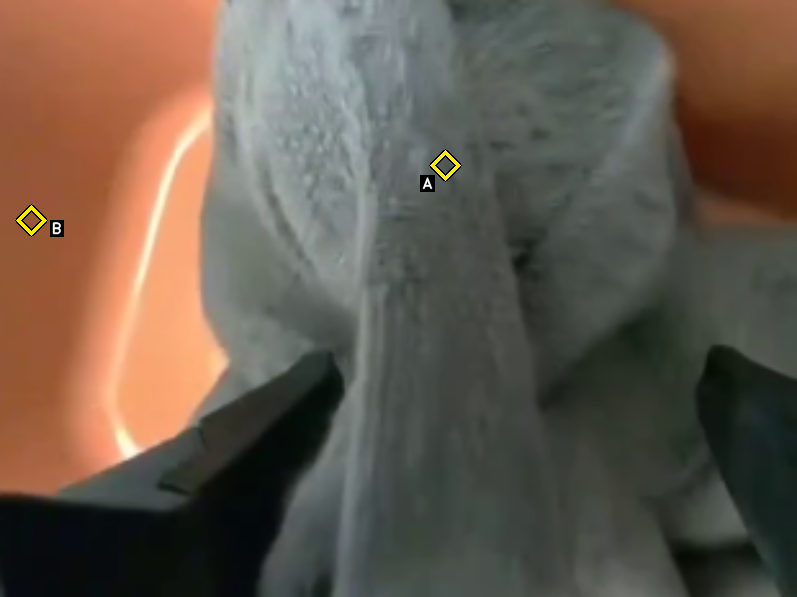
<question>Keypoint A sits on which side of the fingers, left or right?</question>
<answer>left</answer>
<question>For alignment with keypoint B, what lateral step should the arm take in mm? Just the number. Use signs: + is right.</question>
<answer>-140</answer>
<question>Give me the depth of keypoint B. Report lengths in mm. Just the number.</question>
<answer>171</answer>
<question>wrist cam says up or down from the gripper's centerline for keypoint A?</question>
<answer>up</answer>
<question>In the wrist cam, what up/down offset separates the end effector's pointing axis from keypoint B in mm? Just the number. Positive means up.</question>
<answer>13</answer>
